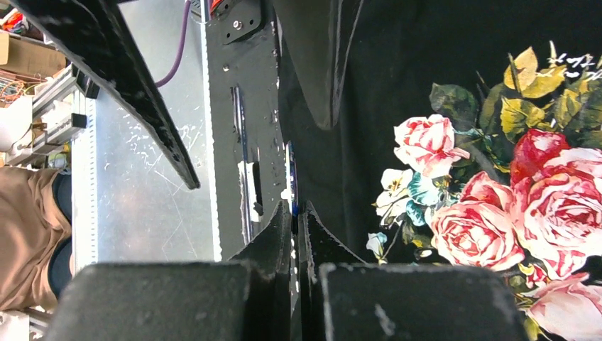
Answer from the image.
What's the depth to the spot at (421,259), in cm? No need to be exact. About 25 centimeters
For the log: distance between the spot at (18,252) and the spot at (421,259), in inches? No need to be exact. About 38 inches
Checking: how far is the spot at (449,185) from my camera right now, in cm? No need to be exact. About 24 centimeters
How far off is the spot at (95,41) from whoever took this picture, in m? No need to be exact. About 0.08 meters
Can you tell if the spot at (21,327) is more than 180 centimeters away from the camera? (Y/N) N
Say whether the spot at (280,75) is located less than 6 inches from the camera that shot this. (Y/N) N
